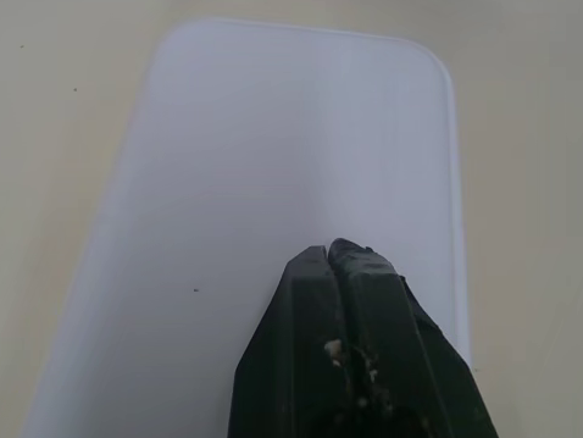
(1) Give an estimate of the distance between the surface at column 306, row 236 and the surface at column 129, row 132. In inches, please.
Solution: 2.0 in
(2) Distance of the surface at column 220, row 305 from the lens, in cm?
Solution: 9.4 cm
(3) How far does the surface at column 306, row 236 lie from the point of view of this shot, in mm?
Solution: 102 mm
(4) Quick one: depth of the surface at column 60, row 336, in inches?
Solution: 3.7 in
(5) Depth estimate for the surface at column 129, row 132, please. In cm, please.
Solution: 11.5 cm
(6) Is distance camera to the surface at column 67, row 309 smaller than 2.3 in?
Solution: no
